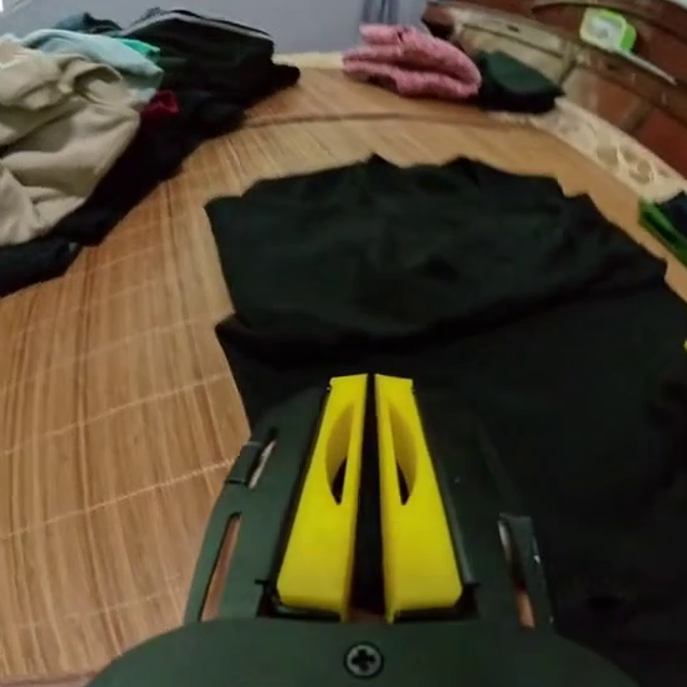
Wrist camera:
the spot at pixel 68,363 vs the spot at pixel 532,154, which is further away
the spot at pixel 532,154
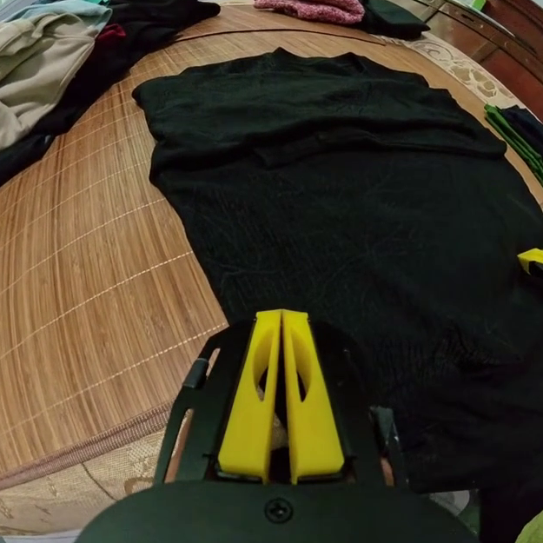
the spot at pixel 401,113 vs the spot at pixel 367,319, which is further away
the spot at pixel 401,113
